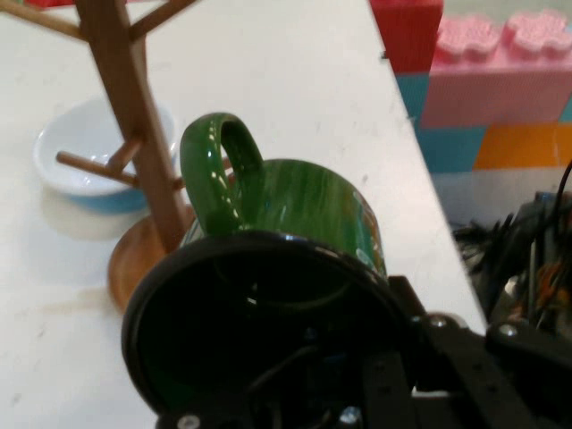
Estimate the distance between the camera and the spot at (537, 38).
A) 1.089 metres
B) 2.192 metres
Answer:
A
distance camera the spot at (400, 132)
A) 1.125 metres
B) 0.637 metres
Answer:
B
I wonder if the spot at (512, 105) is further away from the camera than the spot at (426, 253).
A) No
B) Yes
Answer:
B
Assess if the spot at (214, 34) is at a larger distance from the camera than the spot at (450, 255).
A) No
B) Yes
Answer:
B
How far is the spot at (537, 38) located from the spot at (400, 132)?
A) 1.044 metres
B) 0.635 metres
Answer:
B
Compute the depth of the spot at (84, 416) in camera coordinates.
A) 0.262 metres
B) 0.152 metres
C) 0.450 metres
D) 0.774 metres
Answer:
C
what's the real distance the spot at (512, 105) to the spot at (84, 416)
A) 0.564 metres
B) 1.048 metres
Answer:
B
